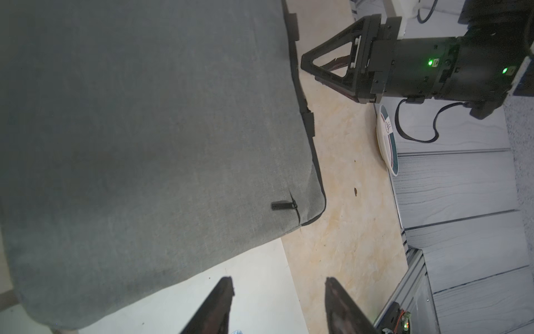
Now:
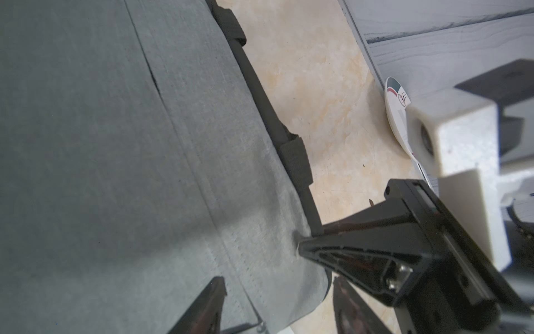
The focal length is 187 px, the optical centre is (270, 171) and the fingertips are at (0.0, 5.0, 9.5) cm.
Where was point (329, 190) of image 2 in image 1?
[328, 167]
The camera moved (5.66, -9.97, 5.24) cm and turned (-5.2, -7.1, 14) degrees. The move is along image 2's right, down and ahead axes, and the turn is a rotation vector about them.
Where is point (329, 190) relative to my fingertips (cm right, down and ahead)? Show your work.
Match in image 1: (328, 167)
Lens distortion: small
With the camera's turn undone = (328, 167) rotated by (5.2, 7.1, -14) degrees = (350, 132)
Shift in y = 132 − 190 = -58 px
Pixels from centre = 132 − 171 = -39 px
Depth = (focal length × move down − pixels from centre × move ahead) / shift = (187 × (-9.97) − (-39) × 5.24) / (-58) = (-1864.39 − (-204.36)) / (-58) = -1660.03 / (-58) = 28.6 cm
Right of the camera = (x − centre x) × depth / focal length = (329 − 270) × 28.6 / 187 = 9.0 cm
Down from the camera = (y − centre y) × depth / focal length = (190 − 171) × 28.6 / 187 = 2.9 cm
Offset = (right, down, depth) − fingertips = (9.0, 2.9, 28.6) − (0.0, 5.0, 9.5) = (9.0, -2.1, 19.1) cm
Between the fingers? no
